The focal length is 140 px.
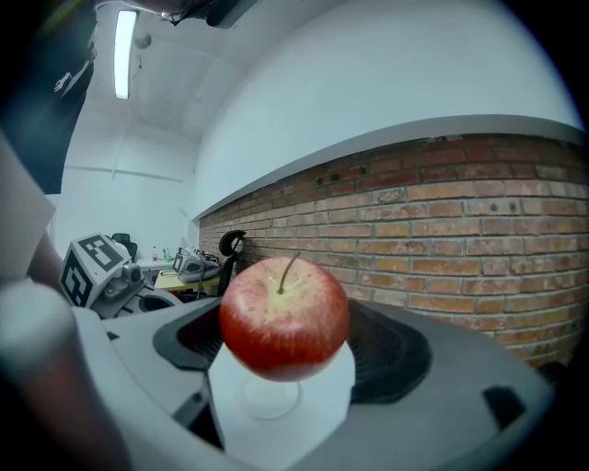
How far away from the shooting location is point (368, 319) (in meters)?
0.06

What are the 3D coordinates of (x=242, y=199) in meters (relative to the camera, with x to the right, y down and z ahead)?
(-0.404, -0.290, 1.092)

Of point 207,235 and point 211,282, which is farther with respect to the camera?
point 207,235

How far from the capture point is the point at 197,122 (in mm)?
1724

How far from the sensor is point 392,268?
0.40m

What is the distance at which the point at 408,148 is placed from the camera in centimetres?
36.1

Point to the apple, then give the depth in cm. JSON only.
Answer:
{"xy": [283, 316], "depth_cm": 5.9}

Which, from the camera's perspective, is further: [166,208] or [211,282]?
[166,208]

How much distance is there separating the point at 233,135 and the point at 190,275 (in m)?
1.22

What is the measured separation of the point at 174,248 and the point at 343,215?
8.227 ft

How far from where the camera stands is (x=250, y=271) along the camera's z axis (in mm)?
81

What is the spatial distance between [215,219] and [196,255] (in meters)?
0.61

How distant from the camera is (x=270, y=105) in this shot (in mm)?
680

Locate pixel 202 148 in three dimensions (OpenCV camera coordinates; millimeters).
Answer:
(-1493, -1447, 1892)

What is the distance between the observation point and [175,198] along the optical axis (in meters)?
1.89

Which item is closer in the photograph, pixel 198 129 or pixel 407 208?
pixel 407 208

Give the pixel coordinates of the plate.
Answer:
(271,397)

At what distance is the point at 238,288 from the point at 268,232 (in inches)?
31.00

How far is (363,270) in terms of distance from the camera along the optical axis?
473 mm
